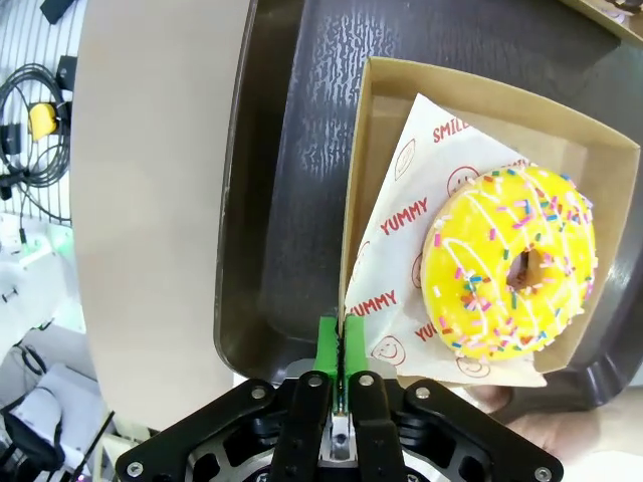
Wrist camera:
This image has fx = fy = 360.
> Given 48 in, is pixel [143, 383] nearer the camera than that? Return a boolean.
True
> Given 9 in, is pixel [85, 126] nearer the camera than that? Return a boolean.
False
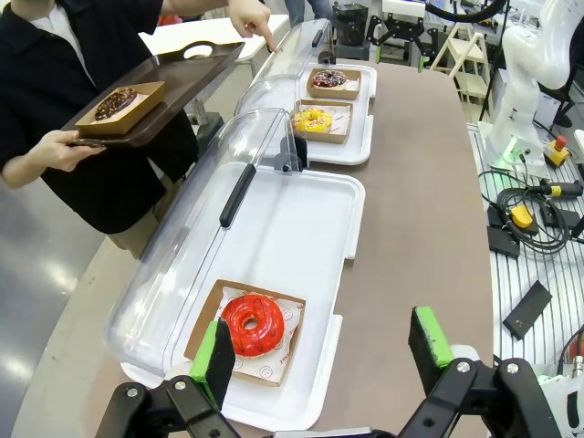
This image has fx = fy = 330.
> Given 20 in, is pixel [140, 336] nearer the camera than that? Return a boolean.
True
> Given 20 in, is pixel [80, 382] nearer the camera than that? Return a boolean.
False
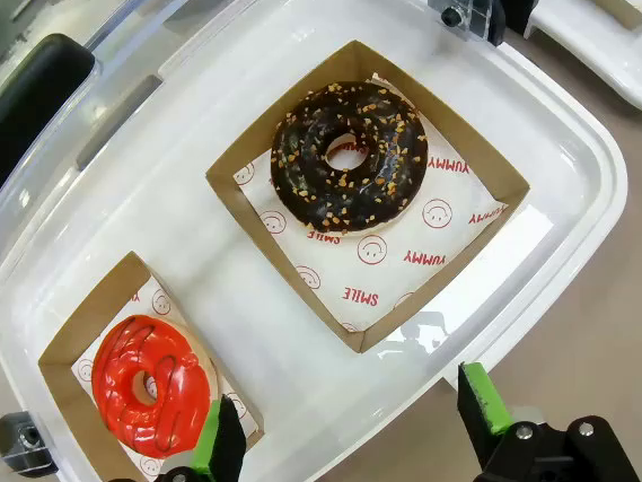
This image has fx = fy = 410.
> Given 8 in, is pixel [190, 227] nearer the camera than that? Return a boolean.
False
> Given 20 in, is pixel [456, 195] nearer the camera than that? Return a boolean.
True
